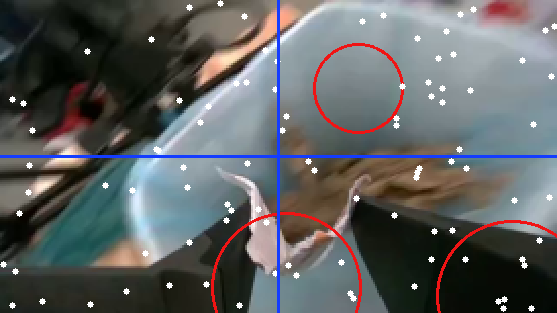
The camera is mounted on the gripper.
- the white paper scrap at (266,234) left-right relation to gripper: left
